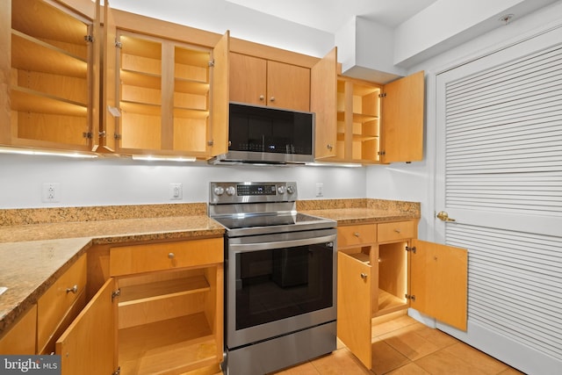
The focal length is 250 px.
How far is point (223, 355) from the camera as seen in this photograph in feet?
5.08

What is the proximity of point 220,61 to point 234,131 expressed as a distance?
454 millimetres

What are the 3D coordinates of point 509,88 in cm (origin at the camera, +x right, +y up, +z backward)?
(152, 66, -169)

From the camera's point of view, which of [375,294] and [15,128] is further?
[375,294]

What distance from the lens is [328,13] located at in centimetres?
213

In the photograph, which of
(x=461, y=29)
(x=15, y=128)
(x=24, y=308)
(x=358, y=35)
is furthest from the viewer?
(x=358, y=35)

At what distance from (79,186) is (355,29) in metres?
2.41

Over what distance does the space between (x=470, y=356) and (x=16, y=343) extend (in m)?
2.45

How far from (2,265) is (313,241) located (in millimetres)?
1449

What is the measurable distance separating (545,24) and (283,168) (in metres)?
1.95

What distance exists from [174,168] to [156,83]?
0.61 m

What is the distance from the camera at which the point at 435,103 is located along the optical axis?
214 cm

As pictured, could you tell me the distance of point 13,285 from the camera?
71 centimetres

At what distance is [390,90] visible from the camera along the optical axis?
239cm

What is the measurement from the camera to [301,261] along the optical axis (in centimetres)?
171

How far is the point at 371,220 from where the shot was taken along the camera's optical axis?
6.79ft

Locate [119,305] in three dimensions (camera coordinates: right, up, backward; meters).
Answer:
(-0.87, -0.64, -1.38)

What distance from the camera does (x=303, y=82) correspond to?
6.98 feet

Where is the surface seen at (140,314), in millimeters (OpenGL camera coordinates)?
(-985, -890, -1778)

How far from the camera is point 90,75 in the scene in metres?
1.46

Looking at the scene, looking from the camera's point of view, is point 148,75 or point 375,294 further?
point 375,294

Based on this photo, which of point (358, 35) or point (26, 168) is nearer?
point (26, 168)

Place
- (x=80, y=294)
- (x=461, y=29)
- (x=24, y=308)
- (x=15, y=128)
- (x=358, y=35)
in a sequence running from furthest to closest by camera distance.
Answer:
(x=358, y=35), (x=461, y=29), (x=15, y=128), (x=80, y=294), (x=24, y=308)
